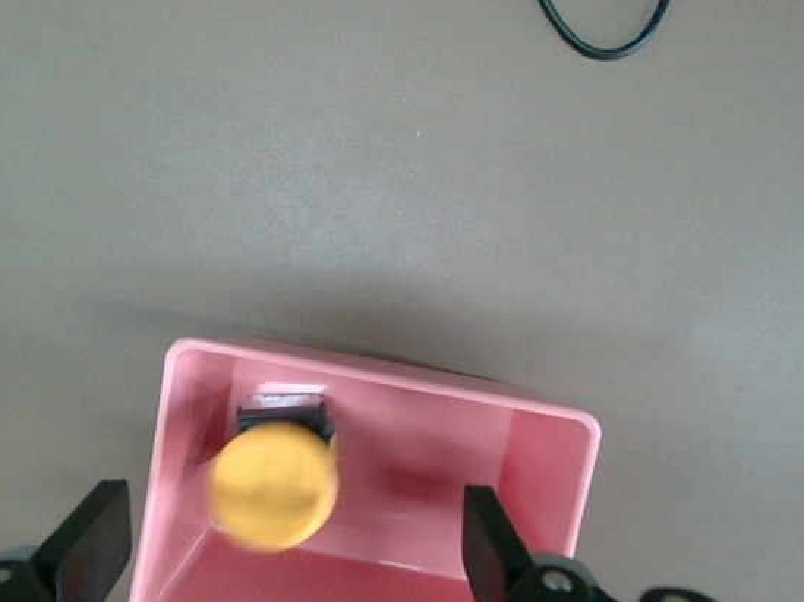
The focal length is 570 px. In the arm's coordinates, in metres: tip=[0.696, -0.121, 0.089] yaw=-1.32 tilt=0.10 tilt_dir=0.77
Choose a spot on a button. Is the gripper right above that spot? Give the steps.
Button: at (274, 485)
Spot straight below the gripper: (307, 479)
Error right in the image ≈ -0.010 m
Error up in the image ≈ -0.002 m
Image right, in the arm's axes = (cos(yaw), sin(yaw)) = (cos(-1.32), sin(-1.32)) = (0.248, -0.969)
Image up, in the arm's axes = (-sin(yaw), cos(yaw)) = (0.969, 0.248)
Move = error right × image right + error up × image up = -0.010 × (0.248, -0.969) + (-0.002) × (0.969, 0.248) = (-0.004, 0.009) m
Goal = tip + move = (0.696, -0.121) + (-0.004, 0.009) = (0.692, -0.112) m
Distance to move = √((-0.004)² + 0.009²) = 0.010 m
Lined up (within 0.02 m)? 0.010 < 0.02, so yes
